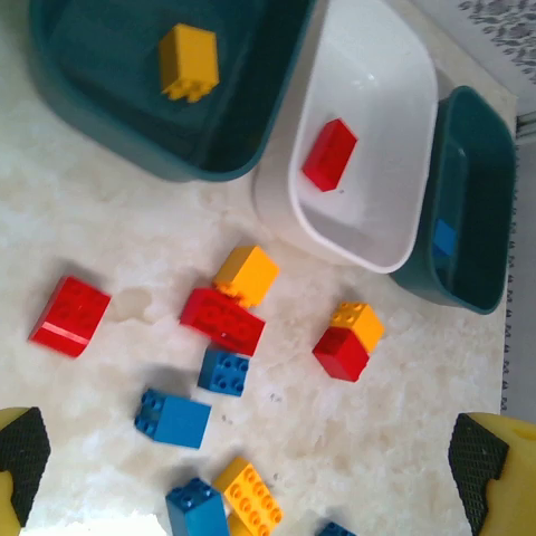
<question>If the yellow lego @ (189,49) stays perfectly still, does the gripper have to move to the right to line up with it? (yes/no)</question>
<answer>no</answer>
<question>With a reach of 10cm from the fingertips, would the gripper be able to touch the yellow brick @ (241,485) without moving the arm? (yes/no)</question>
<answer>no</answer>
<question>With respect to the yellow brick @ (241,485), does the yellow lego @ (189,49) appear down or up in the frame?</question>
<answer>up</answer>
